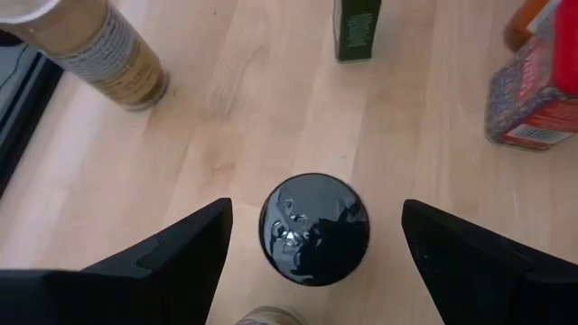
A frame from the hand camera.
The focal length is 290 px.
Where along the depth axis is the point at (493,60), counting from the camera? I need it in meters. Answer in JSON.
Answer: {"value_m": 0.243}
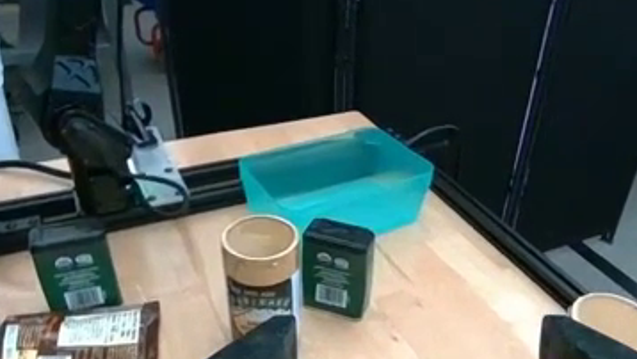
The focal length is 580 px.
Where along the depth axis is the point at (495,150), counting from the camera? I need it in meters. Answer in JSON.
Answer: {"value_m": 1.601}
